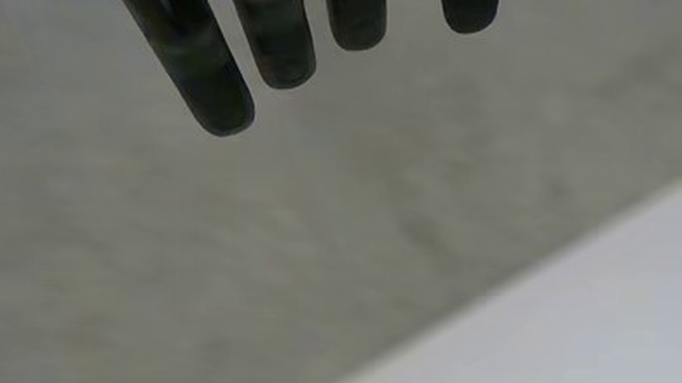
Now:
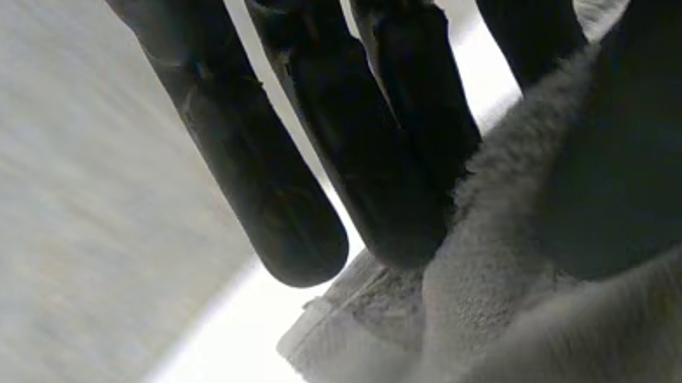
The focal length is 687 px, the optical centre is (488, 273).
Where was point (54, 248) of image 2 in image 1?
[254, 281]
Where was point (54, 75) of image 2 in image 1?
[317, 139]
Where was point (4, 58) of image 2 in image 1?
[287, 112]
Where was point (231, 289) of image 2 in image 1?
[374, 366]
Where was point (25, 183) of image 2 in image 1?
[256, 219]
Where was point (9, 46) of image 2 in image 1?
[295, 104]
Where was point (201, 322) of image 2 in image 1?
out of view
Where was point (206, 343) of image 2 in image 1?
out of view
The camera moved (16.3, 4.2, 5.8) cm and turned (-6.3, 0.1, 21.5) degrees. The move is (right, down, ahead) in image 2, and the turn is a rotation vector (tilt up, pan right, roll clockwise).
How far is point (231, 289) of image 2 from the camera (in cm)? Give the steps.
Same point in image 1: (374, 366)
Lens distortion: small
Corrected for the turn = (374, 366) rotated by (6.3, -0.1, -21.5) degrees = (402, 327)
Parallax in x = 402 - 231 = 171 px
Pixels from centre = 402 - 488 = -86 px
Depth = (focal length * move right - pixels from centre * move ahead) / parallax = (687 * 16.3 - (-86) * 5.8) / 171 = (11198.1 - (-498.8)) / 171 = 11696.9 / 171 = 68.4 cm
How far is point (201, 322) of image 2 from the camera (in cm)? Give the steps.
Same point in image 1: out of view, so can't triangulate
Depth by eye ≈ 66.1 cm
